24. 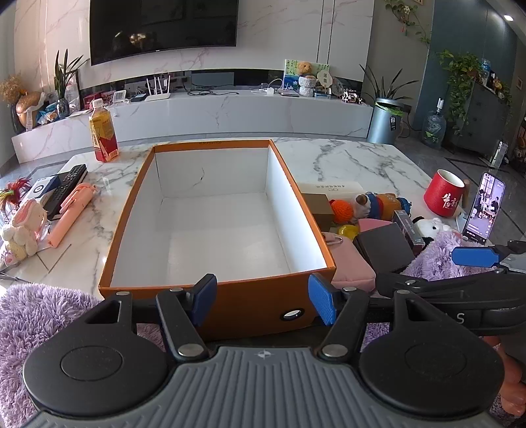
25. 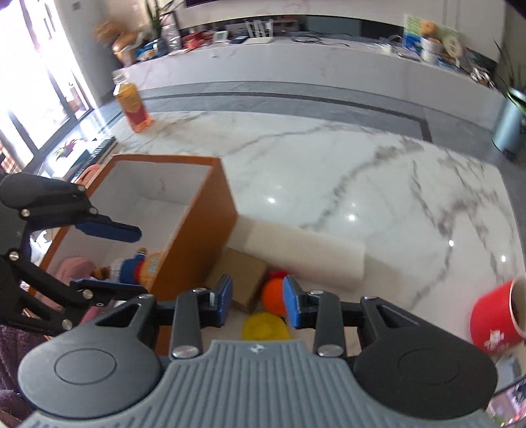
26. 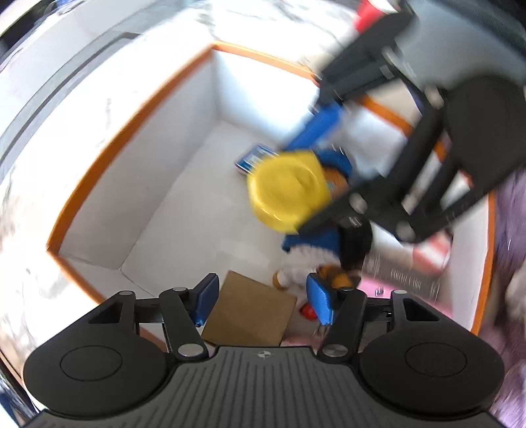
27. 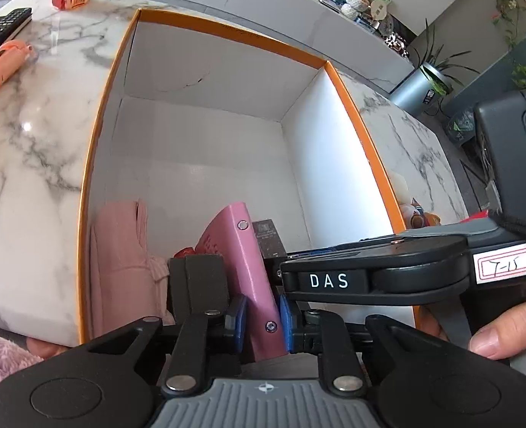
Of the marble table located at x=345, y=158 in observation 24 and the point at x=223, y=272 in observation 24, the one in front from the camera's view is the point at x=223, y=272 in observation 24.
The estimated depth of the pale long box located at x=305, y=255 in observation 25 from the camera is 28.2 centimetres.
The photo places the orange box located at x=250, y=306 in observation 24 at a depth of 22.0 centimetres.
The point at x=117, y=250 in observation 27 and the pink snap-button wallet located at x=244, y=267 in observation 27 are 6.7 centimetres apart.
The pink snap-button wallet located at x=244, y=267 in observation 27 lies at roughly 14.4 centimetres from the camera.
